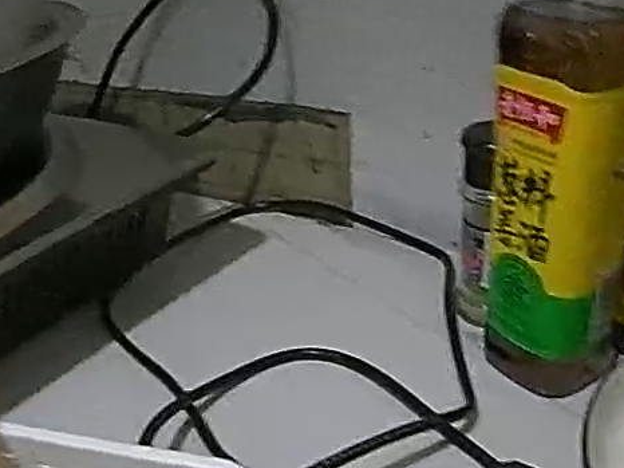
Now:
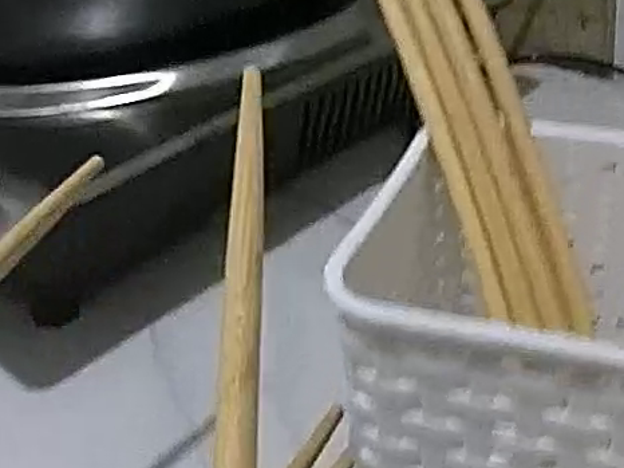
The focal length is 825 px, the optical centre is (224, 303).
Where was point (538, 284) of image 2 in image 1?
out of view
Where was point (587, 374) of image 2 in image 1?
out of view
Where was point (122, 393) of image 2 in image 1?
out of view
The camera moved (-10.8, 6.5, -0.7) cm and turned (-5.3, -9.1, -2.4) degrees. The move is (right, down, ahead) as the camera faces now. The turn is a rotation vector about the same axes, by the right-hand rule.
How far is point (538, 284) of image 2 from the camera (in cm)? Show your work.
In image 1: out of view, so can't triangulate
Depth ≈ 21.4 cm
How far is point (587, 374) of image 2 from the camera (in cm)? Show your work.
In image 1: out of view, so can't triangulate
Depth ≈ 15.2 cm
